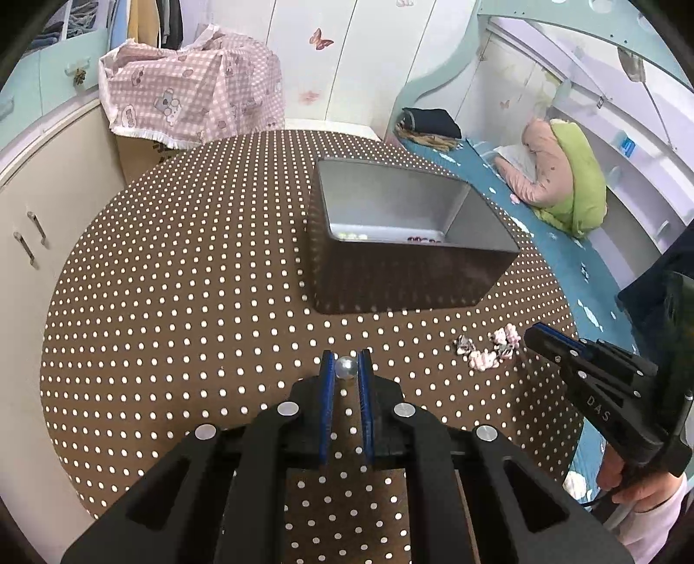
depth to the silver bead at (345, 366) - 13.0 cm.
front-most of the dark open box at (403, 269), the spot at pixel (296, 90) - The dark open box at (403, 269).
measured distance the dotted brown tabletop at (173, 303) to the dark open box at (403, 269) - 15.9 cm.
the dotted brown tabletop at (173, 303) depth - 16.3 cm.
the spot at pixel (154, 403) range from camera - 12.0 cm.
